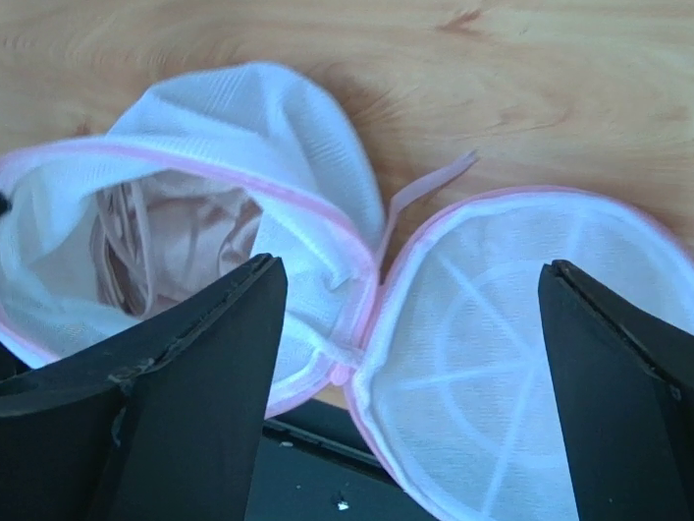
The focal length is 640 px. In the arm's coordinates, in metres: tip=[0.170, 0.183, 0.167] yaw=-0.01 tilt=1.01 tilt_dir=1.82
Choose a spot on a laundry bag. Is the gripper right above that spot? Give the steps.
Laundry bag: at (225, 176)
Going straight down, the gripper lands at: (541, 262)
Offset right in the picture ≈ -0.106 m
Offset up in the picture ≈ 0.036 m
Picture right, in the arm's axes = (cos(yaw), sin(yaw)) = (cos(-0.01), sin(-0.01)) = (1.000, -0.010)
Picture up, in the arm's axes = (-sin(yaw), cos(yaw)) = (0.010, 1.000)
Move = offset right × picture right + offset up × picture up = -0.106 × (1.000, -0.010) + 0.036 × (0.010, 1.000) = (-0.106, 0.037) m
New position = tip + move = (0.170, 0.183) + (-0.106, 0.037) = (0.064, 0.220) m
Length of the move = √((-0.106)² + 0.037²) = 0.112 m
Lined up (within 0.02 m)? 0.112 ≥ 0.02, so no
